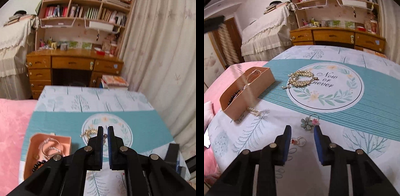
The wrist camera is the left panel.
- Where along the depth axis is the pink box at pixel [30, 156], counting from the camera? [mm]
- ~202 mm
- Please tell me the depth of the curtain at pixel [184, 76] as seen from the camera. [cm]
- ~39.7 cm
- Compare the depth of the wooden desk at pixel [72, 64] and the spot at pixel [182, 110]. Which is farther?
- the wooden desk at pixel [72, 64]
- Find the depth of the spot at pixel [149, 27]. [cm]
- ~66.8 cm
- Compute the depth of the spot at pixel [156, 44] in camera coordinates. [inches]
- ~24.6 in
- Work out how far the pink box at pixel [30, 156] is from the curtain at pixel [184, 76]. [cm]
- ~78.6 cm
